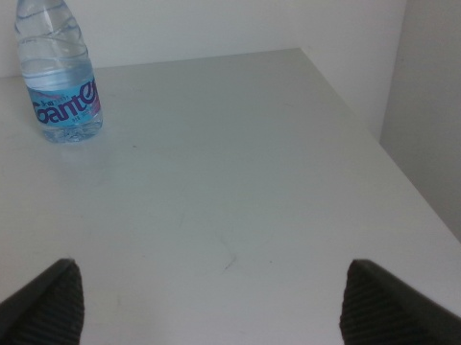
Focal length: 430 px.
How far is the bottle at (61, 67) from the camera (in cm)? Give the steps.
Actual span ≈ 6.7 cm
Opposite edges: (23, 76), (91, 61)
Span in the image = √((91 − 23)² + (76 − 61)²) = 70 px
Depth = focal length × actual span / span in the image = 430 × 6.7 / 70 = 41.2 cm
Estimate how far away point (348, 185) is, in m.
0.37
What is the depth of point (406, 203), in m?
0.35
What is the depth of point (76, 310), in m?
0.11
